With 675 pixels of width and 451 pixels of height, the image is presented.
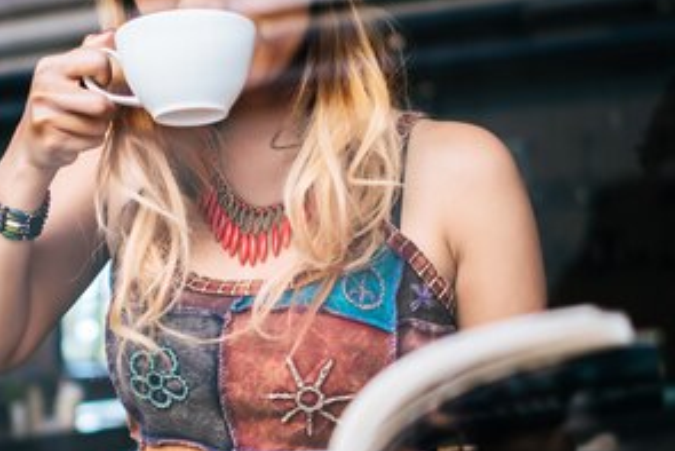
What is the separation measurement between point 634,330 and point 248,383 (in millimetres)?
612

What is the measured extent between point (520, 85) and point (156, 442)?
3300 mm

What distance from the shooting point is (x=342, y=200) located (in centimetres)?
133

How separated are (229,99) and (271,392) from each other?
15.0 inches

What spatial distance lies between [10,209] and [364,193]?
423mm

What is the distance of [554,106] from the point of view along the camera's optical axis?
3.81 m

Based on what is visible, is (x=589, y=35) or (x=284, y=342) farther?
(x=589, y=35)

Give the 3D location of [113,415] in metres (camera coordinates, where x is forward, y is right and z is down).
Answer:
(1.94, -0.41, 0.34)

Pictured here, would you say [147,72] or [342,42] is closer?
[147,72]

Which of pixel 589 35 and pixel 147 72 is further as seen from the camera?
pixel 589 35

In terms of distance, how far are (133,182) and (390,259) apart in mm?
383

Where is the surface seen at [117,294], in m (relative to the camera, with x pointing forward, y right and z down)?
(1.38, -0.28, 0.09)

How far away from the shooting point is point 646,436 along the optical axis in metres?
1.50

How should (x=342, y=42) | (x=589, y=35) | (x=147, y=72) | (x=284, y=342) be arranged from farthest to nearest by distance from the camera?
(x=589, y=35) → (x=342, y=42) → (x=284, y=342) → (x=147, y=72)

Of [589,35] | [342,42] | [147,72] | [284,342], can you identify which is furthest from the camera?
[589,35]

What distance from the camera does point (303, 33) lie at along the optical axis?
57.9 inches

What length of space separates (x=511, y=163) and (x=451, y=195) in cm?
9

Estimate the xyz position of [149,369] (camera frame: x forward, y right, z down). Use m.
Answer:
(1.29, -0.22, 0.17)

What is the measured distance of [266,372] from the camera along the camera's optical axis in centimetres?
125

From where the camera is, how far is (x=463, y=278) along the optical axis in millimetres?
1305

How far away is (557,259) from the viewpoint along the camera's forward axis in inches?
67.2

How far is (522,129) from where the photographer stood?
12.7 feet

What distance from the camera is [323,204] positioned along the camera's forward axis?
1329 mm
